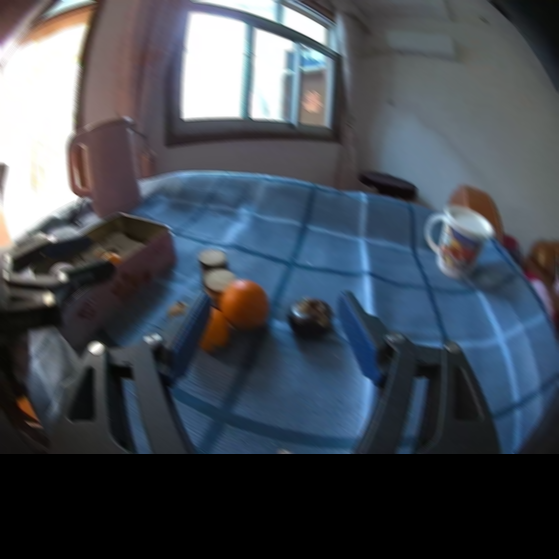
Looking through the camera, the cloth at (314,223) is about 37.7 cm away.
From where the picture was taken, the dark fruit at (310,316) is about 17.8 cm away.
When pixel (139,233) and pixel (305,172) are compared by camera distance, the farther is pixel (305,172).
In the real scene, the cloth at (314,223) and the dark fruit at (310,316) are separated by 22.4 cm, point to point.
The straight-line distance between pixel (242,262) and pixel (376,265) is 19.0 cm.
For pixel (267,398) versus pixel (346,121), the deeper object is pixel (346,121).
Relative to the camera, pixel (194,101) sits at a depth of 111.3 cm.
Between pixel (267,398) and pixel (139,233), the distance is 30.7 cm.
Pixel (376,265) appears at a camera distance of 28.3 cm.
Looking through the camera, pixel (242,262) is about 28.1 cm away.
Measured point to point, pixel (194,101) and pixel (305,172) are 121.6 cm apart.
